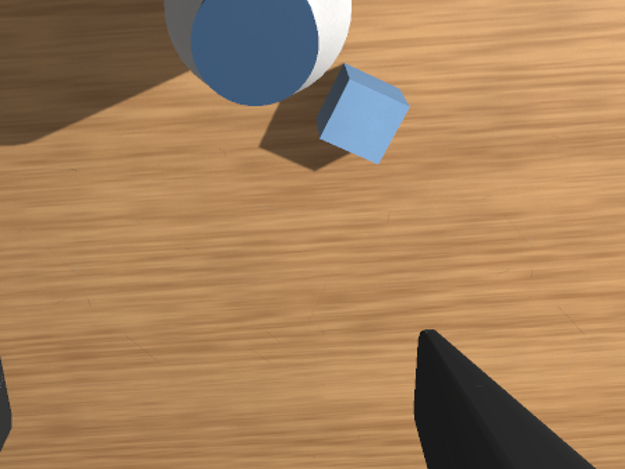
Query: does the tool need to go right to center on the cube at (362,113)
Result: Yep.
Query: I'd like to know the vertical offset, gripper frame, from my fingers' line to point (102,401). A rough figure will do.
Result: 7 in down.
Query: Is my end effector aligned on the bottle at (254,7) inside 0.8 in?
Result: Nope.
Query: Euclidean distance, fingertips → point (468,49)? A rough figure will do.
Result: 10 in.
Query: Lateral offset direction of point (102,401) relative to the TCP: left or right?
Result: Left.
